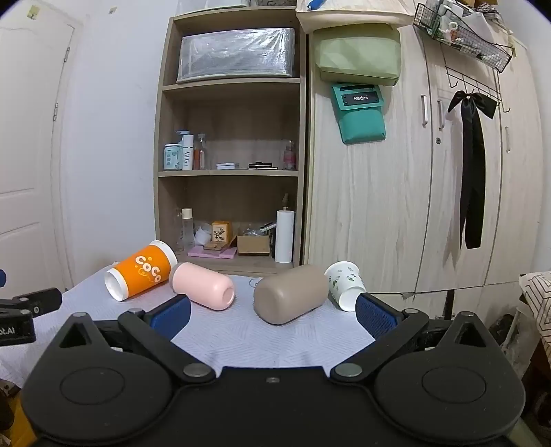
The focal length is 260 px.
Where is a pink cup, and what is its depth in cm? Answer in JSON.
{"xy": [207, 287], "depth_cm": 39.9}
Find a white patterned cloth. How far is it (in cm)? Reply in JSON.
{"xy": [230, 337], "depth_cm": 34.3}
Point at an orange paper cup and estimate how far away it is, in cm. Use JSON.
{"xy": [148, 267], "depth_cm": 43.4}
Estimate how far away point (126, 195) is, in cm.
115.7
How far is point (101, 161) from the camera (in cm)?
111.1
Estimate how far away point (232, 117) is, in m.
0.979
